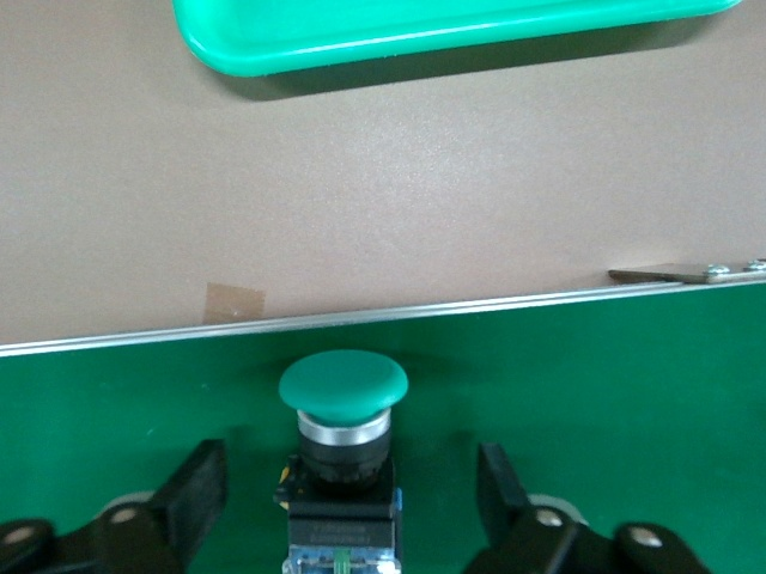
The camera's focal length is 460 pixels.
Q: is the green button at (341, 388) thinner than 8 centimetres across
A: yes
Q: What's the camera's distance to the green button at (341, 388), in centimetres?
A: 13.6 centimetres
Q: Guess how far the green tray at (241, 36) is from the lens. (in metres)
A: 0.214 metres
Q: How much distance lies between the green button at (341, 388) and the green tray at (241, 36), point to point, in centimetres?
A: 17.5 centimetres
